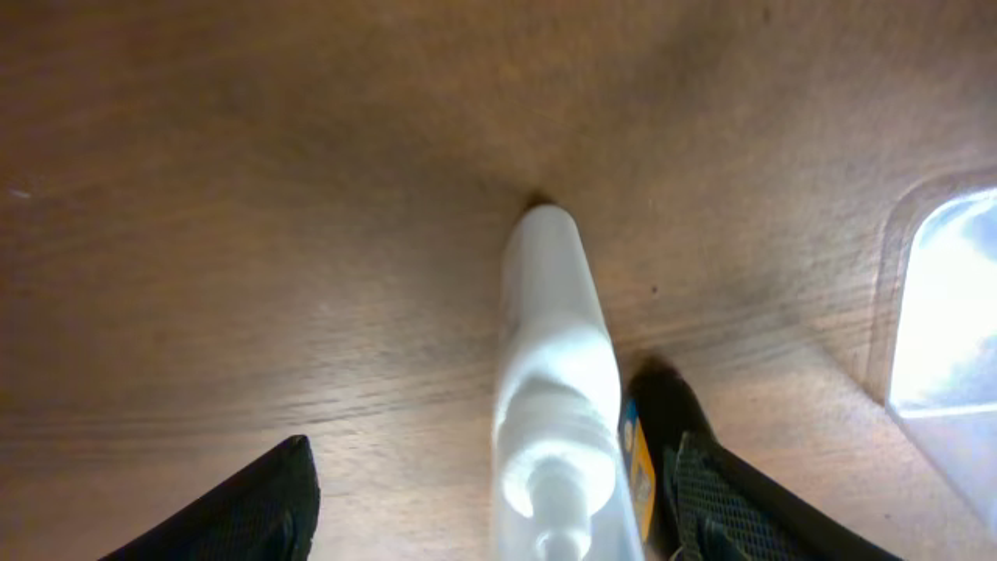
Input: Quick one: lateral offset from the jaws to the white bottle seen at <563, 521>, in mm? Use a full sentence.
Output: I need to move sideways to line up with the white bottle seen at <563, 521>, and the move is 13 mm to the right.
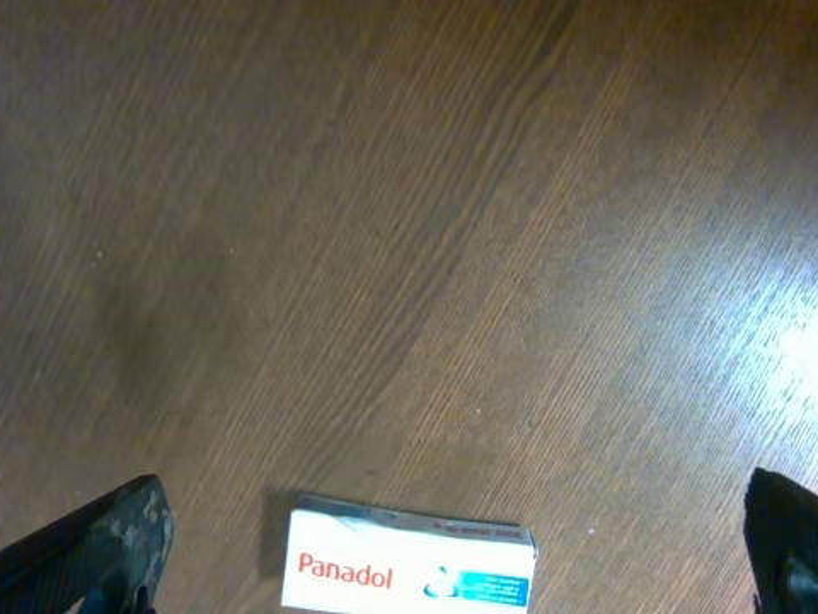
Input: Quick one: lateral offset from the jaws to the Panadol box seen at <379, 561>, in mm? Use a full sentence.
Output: I need to move sideways to line up with the Panadol box seen at <379, 561>, and the move is 29 mm to the left.
